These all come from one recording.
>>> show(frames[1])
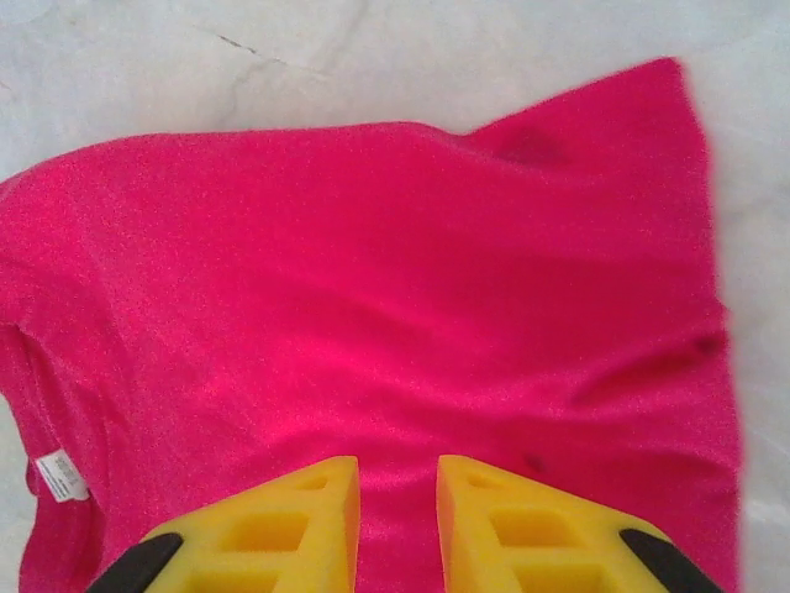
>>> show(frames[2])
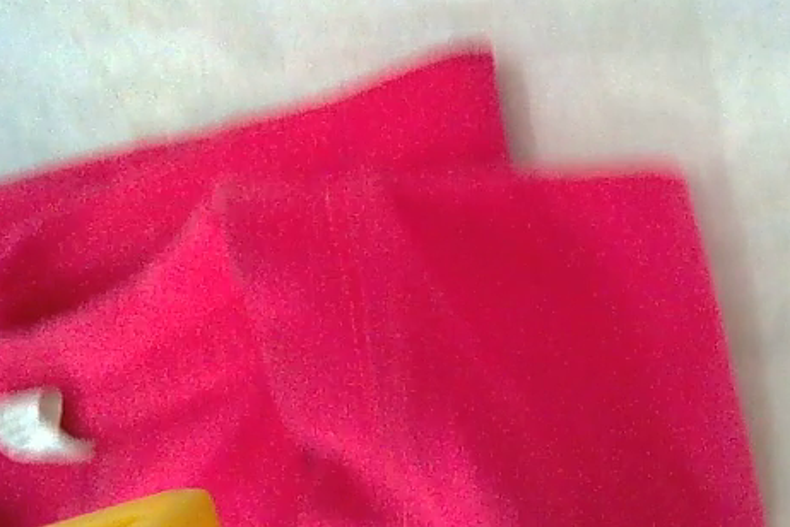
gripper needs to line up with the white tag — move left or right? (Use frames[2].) left
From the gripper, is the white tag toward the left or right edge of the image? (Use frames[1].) left
